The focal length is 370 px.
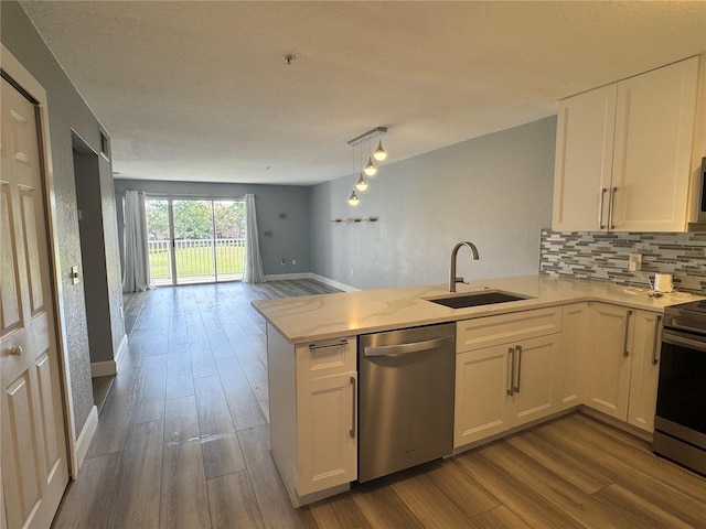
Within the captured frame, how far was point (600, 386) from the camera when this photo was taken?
249 centimetres

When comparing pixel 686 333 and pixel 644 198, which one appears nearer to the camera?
pixel 686 333

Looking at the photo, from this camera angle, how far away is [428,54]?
2.08 m

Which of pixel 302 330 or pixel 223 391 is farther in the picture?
pixel 223 391

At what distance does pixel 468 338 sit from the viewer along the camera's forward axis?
81.8 inches

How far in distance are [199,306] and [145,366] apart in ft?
8.66

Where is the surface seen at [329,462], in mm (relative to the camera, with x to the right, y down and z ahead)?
(-115, 957, 1801)

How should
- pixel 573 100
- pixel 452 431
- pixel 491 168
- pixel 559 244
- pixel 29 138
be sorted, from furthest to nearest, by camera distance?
pixel 491 168
pixel 559 244
pixel 573 100
pixel 452 431
pixel 29 138

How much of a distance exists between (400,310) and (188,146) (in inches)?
145

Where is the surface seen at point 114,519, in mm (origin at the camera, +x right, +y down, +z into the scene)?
(-1106, 1183, 1725)

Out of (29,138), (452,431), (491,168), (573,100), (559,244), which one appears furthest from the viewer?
(491,168)

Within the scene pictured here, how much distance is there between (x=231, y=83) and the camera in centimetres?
249

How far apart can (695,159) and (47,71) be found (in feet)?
12.0

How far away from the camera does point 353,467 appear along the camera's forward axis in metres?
1.86

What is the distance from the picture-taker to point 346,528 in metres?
1.68

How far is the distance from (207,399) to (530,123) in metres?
3.72

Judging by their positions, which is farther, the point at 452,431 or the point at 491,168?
the point at 491,168

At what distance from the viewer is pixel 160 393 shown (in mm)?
3037

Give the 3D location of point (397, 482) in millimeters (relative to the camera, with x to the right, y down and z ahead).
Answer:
(238, 1159, 1980)

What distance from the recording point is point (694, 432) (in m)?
1.99

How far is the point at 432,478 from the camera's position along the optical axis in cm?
201

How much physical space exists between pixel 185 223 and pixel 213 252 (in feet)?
2.91

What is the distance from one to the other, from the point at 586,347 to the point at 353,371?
1743 mm
